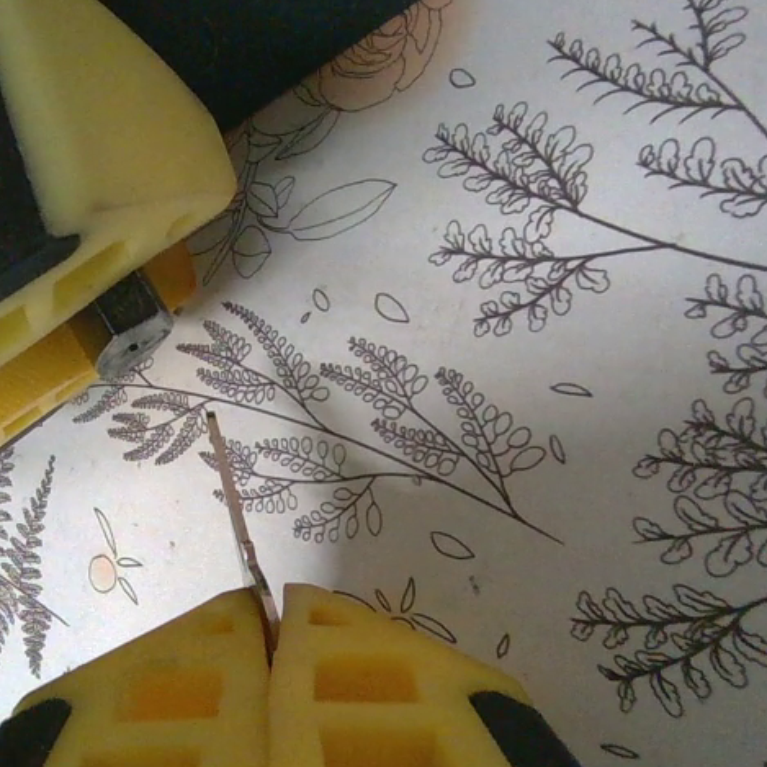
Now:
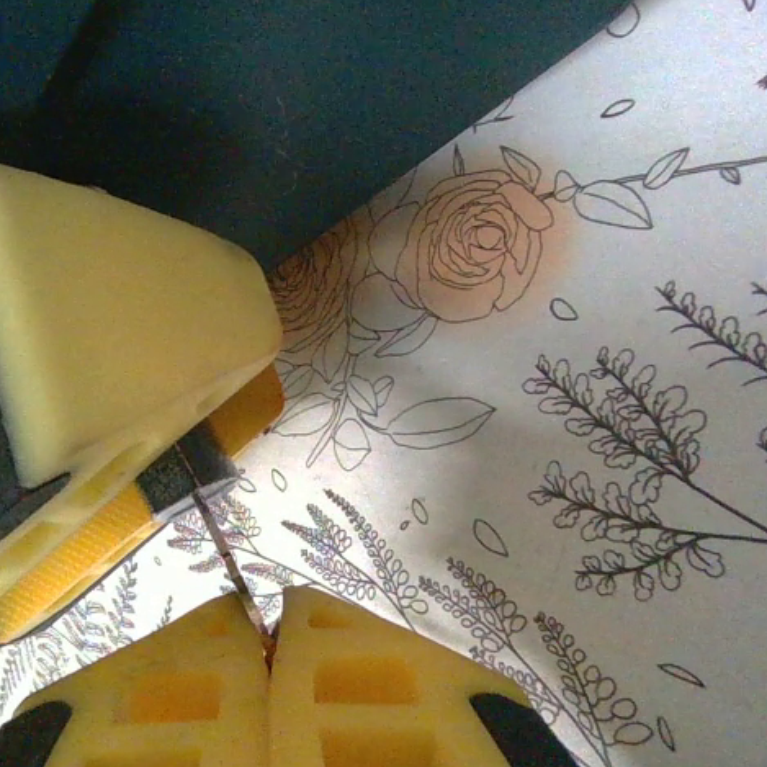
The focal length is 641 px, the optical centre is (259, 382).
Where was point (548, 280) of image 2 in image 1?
[447, 53]
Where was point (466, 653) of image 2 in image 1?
[368, 427]
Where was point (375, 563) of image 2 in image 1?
[275, 362]
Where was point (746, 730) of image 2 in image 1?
[627, 424]
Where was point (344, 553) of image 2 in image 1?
[242, 361]
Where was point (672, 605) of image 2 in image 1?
[564, 326]
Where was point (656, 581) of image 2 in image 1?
[549, 309]
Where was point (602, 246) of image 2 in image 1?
[498, 12]
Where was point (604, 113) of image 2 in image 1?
out of view
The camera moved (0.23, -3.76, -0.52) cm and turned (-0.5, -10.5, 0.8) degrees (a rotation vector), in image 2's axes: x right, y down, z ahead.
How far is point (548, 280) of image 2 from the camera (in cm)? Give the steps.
Match in image 1: (447, 53)
Lens distortion: small
Without the rotation = (447, 53) rotated by (0.5, 10.5, -0.8) degrees = (580, 17)
Parallax in y = 17 - 280 = -263 px
Pixels from centre = 17 - 382 = -365 px
Depth = (focal length * move down - pixels from centre * move ahead) / parallax = (641 * (-3.76) - (-365) * (-0.52)) / (-263) = (-2410.16 - 189.8) / (-263) = -2599.96 / (-263) = 9.9 cm
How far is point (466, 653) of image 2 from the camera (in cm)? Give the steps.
Match in image 1: (368, 427)
Lens distortion: small
Without the rotation = (368, 427) rotated by (0.5, 10.5, -0.8) degrees = (495, 421)
Parallax in y = 421 - 653 = -232 px
Pixels from centre = 421 - 382 = 39 px
Depth = (focal length * move down - pixels from centre * move ahead) / parallax = (641 * (-3.76) - 39 * (-0.52)) / (-232) = (-2410.16 - (-20.28)) / (-232) = -2389.88 / (-232) = 10.3 cm
